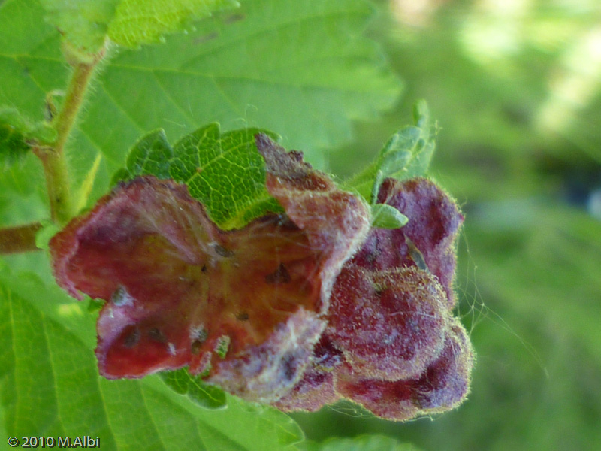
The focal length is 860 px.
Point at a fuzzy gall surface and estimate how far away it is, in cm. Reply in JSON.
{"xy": [212, 278], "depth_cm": 8.9}
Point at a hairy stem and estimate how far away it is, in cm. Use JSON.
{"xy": [63, 134], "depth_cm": 9.7}
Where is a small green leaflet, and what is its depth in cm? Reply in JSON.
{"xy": [210, 171], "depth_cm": 9.6}
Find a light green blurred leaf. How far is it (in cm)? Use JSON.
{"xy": [399, 156], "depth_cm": 9.4}
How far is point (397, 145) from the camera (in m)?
0.096
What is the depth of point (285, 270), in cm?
8.6
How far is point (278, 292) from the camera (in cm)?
8.5
